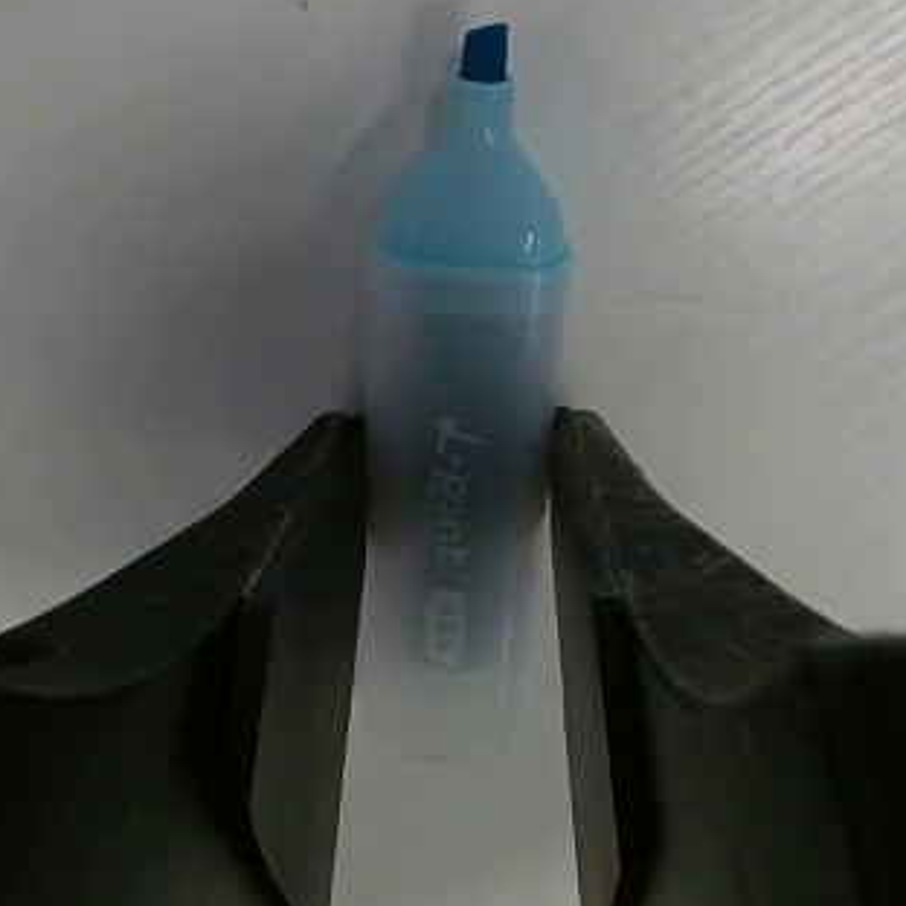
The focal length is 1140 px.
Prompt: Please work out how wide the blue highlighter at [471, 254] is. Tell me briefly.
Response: The span of the blue highlighter at [471, 254] from edge to edge is 0.9 inches.

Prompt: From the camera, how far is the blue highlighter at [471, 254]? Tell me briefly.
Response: The depth of the blue highlighter at [471, 254] is 5.2 inches.

